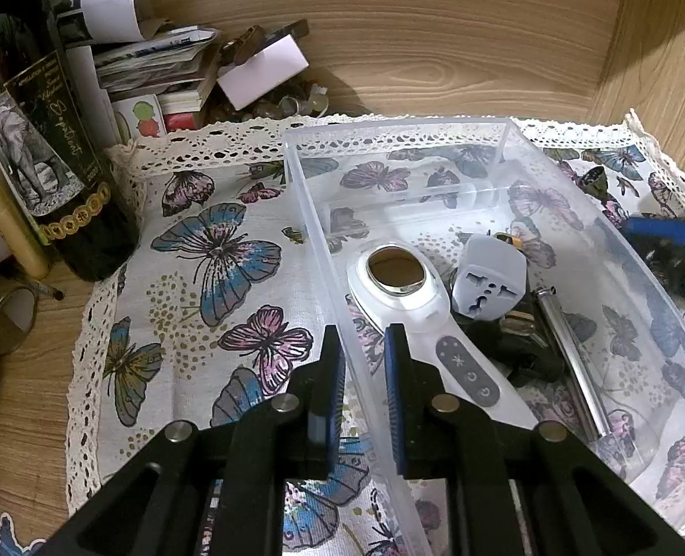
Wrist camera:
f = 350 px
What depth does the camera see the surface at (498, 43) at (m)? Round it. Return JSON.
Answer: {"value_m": 0.31}
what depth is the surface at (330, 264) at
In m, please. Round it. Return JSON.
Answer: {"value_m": 0.13}
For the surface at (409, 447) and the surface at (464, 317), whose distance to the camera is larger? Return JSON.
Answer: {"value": "surface at (464, 317)"}
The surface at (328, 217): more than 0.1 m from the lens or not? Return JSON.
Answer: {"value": true}
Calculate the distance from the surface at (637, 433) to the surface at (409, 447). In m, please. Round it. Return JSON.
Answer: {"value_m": 0.19}
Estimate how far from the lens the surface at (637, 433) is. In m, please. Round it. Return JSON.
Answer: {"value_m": 0.14}
